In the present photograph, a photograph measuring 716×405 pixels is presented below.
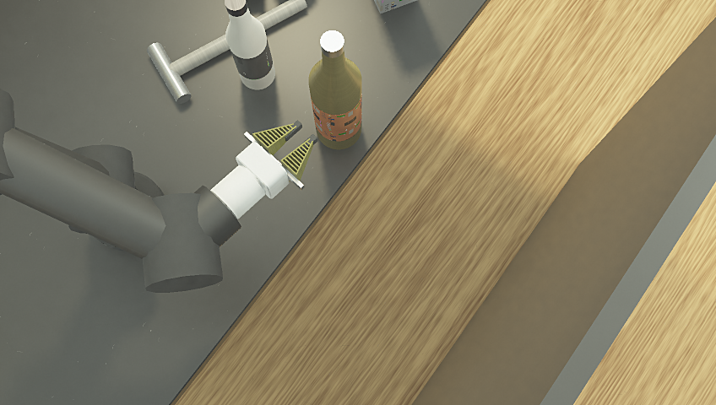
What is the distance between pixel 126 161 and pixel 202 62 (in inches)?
10.61

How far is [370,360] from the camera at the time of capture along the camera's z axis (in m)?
1.815

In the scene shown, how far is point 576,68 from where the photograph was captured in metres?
2.029

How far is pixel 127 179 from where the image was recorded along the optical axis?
40.03 inches

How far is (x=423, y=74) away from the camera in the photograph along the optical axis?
122.2cm

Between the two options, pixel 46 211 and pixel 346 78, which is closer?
pixel 46 211

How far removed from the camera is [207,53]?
3.964ft

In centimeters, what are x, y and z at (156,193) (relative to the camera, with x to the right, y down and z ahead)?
(-31.7, -1.4, 113.1)

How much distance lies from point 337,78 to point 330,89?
0.81 inches

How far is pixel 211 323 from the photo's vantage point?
3.645 feet

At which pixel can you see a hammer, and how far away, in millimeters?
[209, 51], 1209 millimeters

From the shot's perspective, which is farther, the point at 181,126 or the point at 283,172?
the point at 181,126

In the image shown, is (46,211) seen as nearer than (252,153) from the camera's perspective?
Yes

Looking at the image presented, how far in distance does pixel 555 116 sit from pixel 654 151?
3.878 feet

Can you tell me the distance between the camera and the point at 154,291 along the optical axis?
0.897 m

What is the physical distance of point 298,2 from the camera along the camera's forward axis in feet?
4.043

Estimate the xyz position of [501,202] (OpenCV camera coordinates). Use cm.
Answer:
(38.4, -0.1, 192.6)

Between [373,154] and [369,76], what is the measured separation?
745mm
